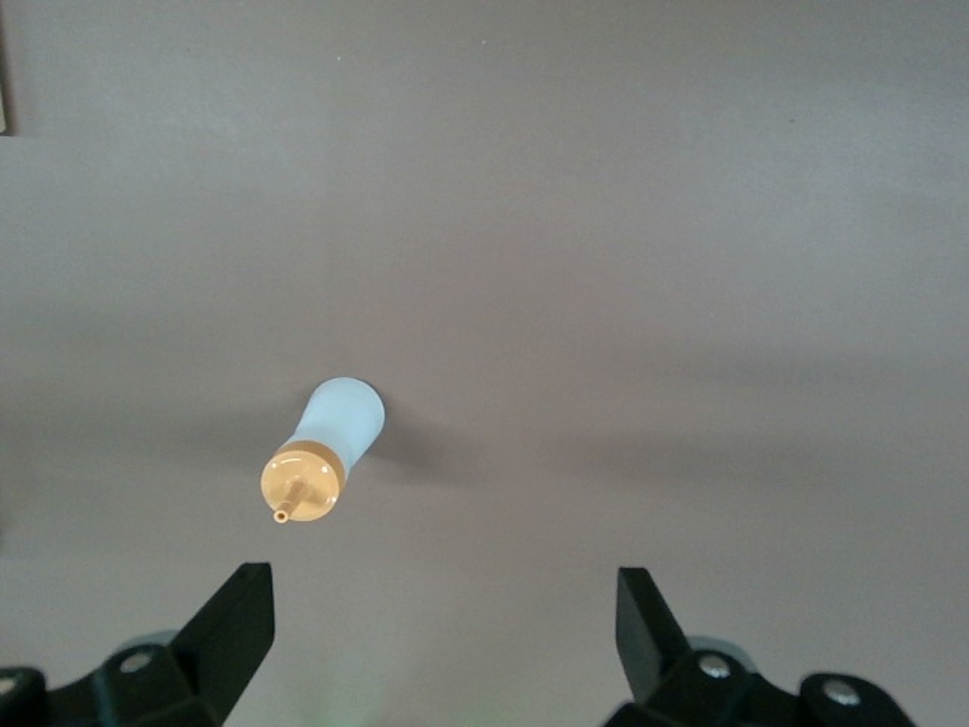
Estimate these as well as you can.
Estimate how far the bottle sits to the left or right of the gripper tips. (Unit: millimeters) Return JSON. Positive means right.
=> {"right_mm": -108}
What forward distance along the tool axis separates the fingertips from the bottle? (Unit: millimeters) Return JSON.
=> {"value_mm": 219}
